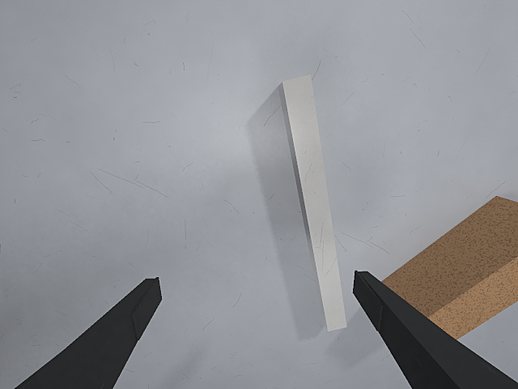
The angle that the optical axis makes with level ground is 71 degrees.
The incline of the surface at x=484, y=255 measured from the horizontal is 90 degrees.
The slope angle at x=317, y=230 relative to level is 0 degrees.
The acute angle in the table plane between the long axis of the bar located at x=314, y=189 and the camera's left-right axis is 77 degrees.
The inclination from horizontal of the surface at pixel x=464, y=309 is 0 degrees.
